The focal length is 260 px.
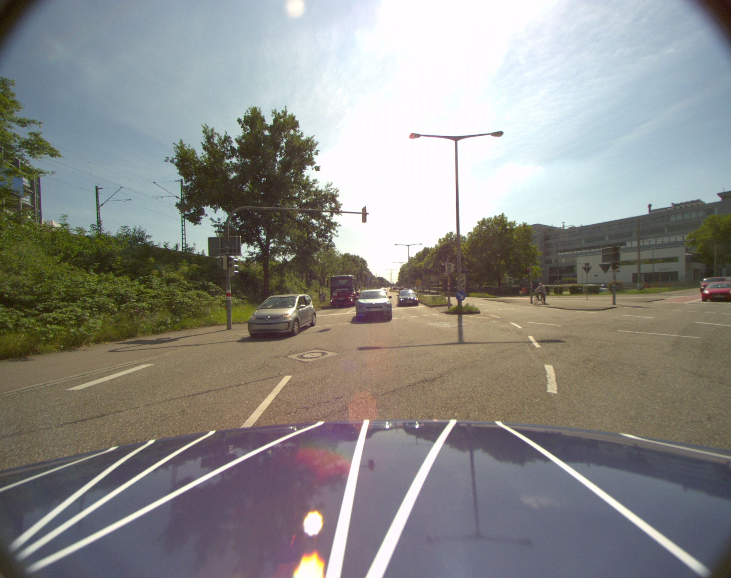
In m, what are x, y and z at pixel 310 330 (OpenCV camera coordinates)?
(-2.37, 1.65, 10.84)

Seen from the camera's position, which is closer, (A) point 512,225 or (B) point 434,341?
(B) point 434,341

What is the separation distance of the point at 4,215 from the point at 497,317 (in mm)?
24832

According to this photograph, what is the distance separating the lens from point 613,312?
15.4 metres

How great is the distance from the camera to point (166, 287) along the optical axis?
1349 centimetres

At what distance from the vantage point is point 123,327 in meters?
9.14

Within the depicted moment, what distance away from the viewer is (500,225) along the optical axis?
5030cm

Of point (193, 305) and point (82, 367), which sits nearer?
point (82, 367)

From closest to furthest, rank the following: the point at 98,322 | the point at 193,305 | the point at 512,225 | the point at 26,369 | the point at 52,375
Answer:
the point at 52,375
the point at 26,369
the point at 98,322
the point at 193,305
the point at 512,225

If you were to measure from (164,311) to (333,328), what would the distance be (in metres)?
7.85

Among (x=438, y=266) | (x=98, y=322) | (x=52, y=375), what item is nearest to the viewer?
(x=52, y=375)

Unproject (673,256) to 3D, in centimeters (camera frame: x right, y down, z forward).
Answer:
(8464, -985, 7092)

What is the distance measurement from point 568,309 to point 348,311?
15.2 metres

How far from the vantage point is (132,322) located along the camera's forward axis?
10.3 meters

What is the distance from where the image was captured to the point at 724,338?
7268mm

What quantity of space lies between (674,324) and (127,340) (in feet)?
67.2

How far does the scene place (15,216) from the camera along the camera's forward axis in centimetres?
1322

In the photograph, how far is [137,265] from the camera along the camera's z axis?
13.6 m

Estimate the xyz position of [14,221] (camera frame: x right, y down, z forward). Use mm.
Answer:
(-17664, -3495, 12881)

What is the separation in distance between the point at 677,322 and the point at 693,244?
9756cm

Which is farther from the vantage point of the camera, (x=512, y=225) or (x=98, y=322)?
(x=512, y=225)

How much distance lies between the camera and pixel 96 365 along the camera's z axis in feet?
21.1

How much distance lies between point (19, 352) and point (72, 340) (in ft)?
3.17
